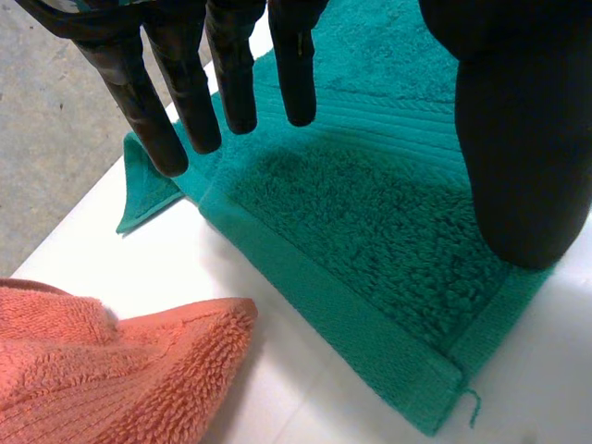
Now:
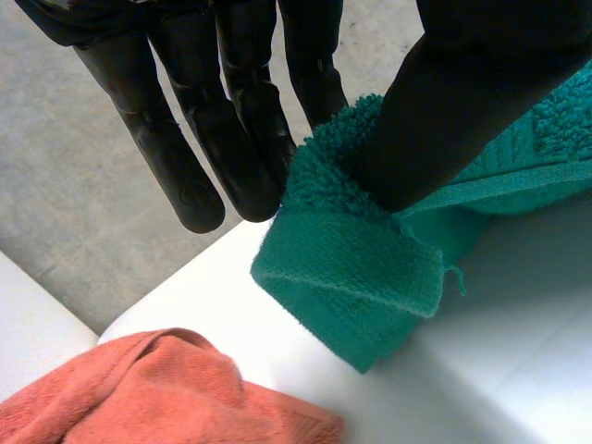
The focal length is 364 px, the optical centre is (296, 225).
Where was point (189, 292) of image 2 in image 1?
[48, 262]
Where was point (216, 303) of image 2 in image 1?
[81, 258]
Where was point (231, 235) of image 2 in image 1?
[95, 188]
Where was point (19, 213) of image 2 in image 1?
out of view
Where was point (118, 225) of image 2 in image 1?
out of view
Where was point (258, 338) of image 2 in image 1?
[134, 269]
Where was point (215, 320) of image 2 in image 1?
[80, 275]
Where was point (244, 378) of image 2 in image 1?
[121, 319]
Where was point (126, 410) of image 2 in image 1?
out of view
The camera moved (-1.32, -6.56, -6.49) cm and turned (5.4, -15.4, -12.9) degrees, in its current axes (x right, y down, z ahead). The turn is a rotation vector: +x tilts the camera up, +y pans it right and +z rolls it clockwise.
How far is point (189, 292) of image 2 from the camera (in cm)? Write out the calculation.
Match in image 1: (48, 262)
Lens distortion: small
Without the rotation = (48, 262) rotated by (-5.4, 15.4, 12.9) degrees = (165, 250)
Parallax in y = 250 - 292 = -42 px
Pixels from centre = 250 - 225 = 25 px
Depth = (focal length · move down - pixels from centre · move ahead) / parallax = (364 · (-6.56) - 25 · (-6.49)) / (-42) = (-2387.84 - (-162.25)) / (-42) = -2225.59 / (-42) = 53.0 cm
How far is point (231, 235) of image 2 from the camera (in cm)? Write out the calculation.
Match in image 1: (95, 188)
Lens distortion: small
Without the rotation = (95, 188) rotated by (-5.4, 15.4, 12.9) degrees = (217, 195)
Parallax in y = 195 - 235 = -40 px
Pixels from centre = 195 - 225 = -30 px
Depth = (focal length · move down - pixels from centre · move ahead) / parallax = (364 · (-6.56) - (-30) · (-6.49)) / (-40) = (-2387.84 - 194.7) / (-40) = -2582.54 / (-40) = 64.6 cm
